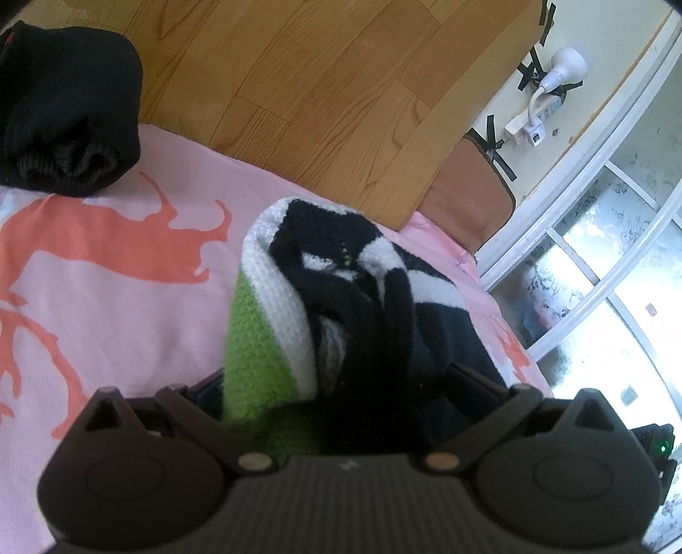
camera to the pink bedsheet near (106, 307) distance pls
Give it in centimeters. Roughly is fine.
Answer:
11
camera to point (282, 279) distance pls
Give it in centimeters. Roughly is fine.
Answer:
10
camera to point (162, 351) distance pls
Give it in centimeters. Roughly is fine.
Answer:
12
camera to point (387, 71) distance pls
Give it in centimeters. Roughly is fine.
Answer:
35
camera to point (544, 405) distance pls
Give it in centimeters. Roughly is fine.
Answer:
8
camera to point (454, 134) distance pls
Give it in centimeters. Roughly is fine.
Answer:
47
